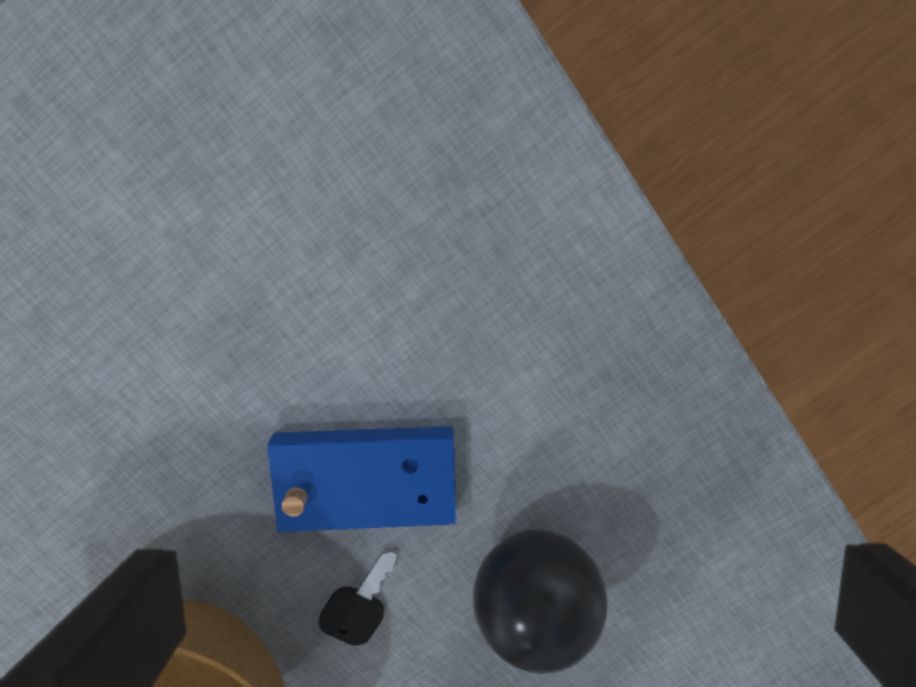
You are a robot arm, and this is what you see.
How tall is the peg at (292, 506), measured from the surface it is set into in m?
0.008
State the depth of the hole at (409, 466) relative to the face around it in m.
0.003
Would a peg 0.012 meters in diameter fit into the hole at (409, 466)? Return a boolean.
false
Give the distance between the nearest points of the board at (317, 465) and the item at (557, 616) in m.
0.018
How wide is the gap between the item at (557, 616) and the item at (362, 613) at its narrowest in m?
0.038
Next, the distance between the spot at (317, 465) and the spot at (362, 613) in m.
0.083
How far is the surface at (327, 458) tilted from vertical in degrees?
90
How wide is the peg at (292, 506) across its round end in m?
0.009
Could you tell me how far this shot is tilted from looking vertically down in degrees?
17
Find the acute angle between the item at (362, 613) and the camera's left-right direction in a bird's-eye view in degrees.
59
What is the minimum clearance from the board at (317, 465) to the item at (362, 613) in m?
0.018
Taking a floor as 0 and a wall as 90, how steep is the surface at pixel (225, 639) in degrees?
74
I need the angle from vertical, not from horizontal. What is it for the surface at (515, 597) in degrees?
42
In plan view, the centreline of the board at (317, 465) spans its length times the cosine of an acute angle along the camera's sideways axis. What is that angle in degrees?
1
